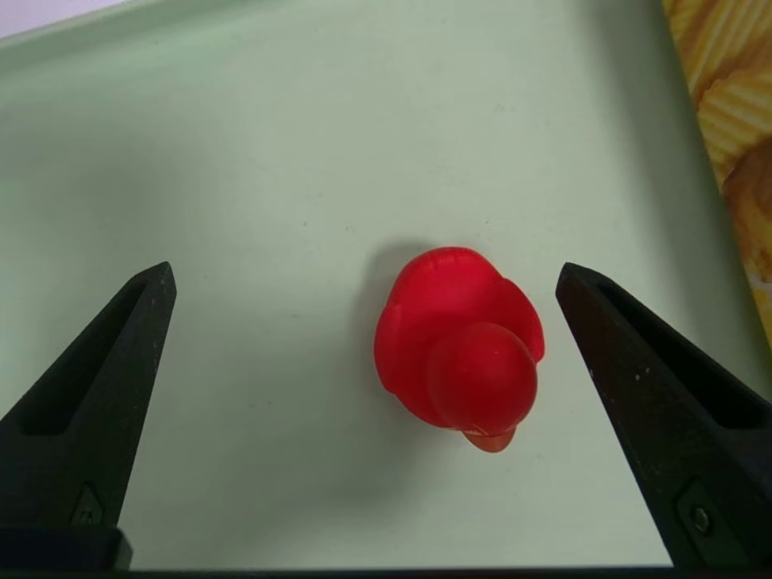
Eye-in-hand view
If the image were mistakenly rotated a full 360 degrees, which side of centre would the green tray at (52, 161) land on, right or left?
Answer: left
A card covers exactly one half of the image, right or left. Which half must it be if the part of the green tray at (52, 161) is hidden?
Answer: left
